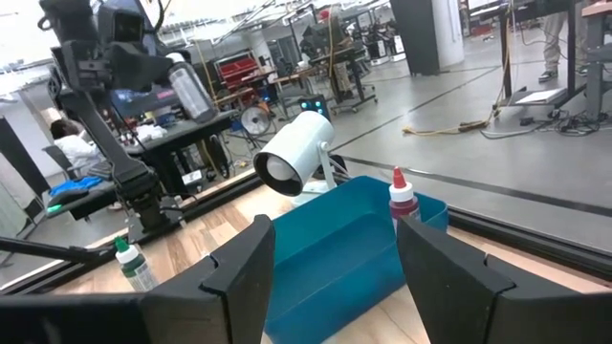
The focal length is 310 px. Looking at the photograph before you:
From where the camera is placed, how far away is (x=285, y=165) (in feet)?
1.907

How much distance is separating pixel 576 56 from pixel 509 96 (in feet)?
2.061

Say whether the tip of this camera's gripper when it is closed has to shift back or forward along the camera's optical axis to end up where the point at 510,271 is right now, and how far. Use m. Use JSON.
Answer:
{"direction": "back", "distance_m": 0.043}

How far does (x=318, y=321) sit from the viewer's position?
1.026 feet

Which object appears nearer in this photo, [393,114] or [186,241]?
[186,241]

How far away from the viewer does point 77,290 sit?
599mm

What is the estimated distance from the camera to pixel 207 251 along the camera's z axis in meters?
0.586

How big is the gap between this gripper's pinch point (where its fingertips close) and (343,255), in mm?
359

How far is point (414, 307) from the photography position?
1.098ft

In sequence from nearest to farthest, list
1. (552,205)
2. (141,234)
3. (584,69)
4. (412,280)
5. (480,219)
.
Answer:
1. (412,280)
2. (480,219)
3. (141,234)
4. (552,205)
5. (584,69)

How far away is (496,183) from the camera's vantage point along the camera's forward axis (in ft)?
6.879

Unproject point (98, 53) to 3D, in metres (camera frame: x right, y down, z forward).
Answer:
(-0.270, -0.156, 0.398)

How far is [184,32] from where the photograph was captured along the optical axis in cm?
424.9

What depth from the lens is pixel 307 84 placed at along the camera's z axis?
199.35 inches

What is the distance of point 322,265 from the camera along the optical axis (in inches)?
17.63

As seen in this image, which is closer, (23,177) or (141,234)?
(141,234)

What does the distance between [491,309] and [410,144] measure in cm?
337.0

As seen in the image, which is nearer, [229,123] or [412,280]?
[412,280]

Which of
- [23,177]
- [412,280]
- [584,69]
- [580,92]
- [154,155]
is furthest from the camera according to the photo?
[23,177]

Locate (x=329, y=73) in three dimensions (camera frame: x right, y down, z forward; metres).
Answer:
(0.355, -1.605, 4.927)

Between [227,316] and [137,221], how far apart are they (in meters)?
0.809

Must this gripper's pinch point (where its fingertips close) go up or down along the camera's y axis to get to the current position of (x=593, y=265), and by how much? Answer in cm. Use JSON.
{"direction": "down", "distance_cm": 7.2}

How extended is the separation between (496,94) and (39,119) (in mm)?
6032

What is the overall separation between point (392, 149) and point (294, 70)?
234.0 centimetres

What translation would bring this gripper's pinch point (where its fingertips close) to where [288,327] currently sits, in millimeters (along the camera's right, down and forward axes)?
(-29, 129, 187)

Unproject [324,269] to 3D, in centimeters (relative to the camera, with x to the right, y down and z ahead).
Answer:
(2.5, 13.5, 43.6)

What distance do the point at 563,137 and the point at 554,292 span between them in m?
3.086
